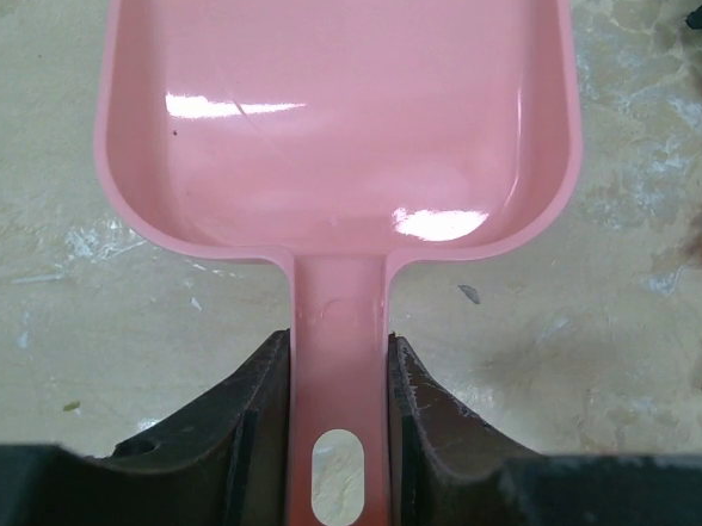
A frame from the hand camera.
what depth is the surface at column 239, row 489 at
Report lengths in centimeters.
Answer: 7.5 cm
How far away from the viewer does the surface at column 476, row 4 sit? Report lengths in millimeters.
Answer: 172 mm
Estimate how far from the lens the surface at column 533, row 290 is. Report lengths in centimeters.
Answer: 28.1 cm
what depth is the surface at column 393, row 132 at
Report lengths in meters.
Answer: 0.177 m
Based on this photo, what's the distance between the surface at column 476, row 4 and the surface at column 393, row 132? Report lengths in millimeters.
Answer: 52 mm
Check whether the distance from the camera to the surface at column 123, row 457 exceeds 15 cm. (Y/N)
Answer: N
